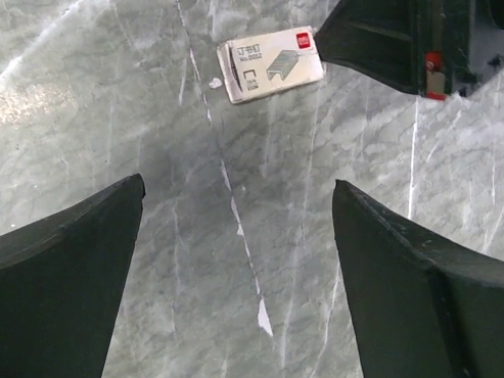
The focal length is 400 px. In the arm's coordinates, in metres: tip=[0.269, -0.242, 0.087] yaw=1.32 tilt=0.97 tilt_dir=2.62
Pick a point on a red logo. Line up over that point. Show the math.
Red logo: at (302, 37)
Where the gripper would land: (192, 176)
Gap right in the image ≈ 0.055 m
Gap up in the image ≈ 0.077 m
Image right, in the arm's axes = (cos(yaw), sin(yaw)) = (cos(1.32), sin(1.32)) = (0.248, 0.969)
Image up, in the arm's axes = (-sin(yaw), cos(yaw)) = (-0.969, 0.248)
Move = gap right * image right + gap up * image up = 0.055 * (0.248, 0.969) + 0.077 * (-0.969, 0.248) = (-0.061, 0.072) m
New position = tip + move = (0.269, -0.242) + (-0.061, 0.072) = (0.208, -0.170) m
Length of the move = sqrt((-0.061)^2 + 0.072^2) = 0.094 m
Lined up before the move (within 0.02 m)? 0.094 >= 0.02, so no
